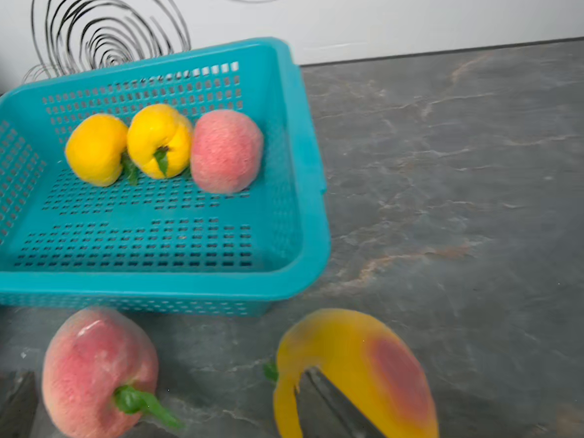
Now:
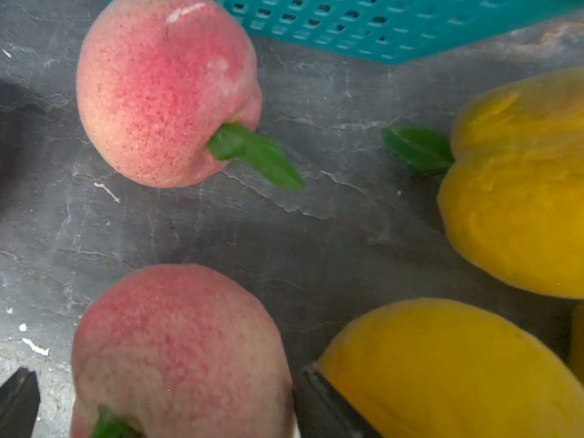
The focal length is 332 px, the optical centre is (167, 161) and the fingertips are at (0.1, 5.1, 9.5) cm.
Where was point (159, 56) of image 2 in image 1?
[71, 356]
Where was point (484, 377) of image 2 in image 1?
out of view
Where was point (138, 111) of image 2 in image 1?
[62, 390]
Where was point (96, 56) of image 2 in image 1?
[48, 359]
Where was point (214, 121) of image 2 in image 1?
[105, 388]
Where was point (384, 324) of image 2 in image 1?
out of view
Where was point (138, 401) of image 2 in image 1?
out of view
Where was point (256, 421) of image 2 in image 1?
out of view
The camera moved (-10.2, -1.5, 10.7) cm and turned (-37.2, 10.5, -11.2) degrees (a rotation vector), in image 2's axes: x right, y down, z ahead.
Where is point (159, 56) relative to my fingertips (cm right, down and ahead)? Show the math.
Same point in image 1: (71, 356)
Lens distortion: small
With the camera's turn undone = (71, 356) rotated by (37.2, -10.5, 11.2) degrees = (2, 101)
Parallax in x = 2 - 159 = -157 px
Pixels from centre = 2 - 167 = -165 px
Depth = (focal length * move right - pixels from centre * move ahead) / parallax = (332 * (-10.2) - (-165) * 10.7) / (-157) = (-3386.4 - (-1765.5)) / (-157) = -1620.9 / (-157) = 10.3 cm
Right of the camera ≈ -0.2 cm
Down from the camera ≈ -3.0 cm
From the fingertips = (right, down, depth) - fingertips = (-0.2, -3.0, 10.3) - (0.1, 5.1, 9.5) = (-0.3, -8.1, 0.8) cm
Between the fingers? no
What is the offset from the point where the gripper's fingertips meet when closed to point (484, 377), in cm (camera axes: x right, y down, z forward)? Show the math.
Same point in image 1: out of view, so can't triangulate
Depth ≈ 9.3 cm
Right of the camera ≈ 9.0 cm
Down from the camera ≈ 5.7 cm
From the fingertips = (right, down, depth) - fingertips = (9.0, 5.7, 9.3) - (0.1, 5.1, 9.5) = (8.9, 0.6, -0.2) cm
Between the fingers? no
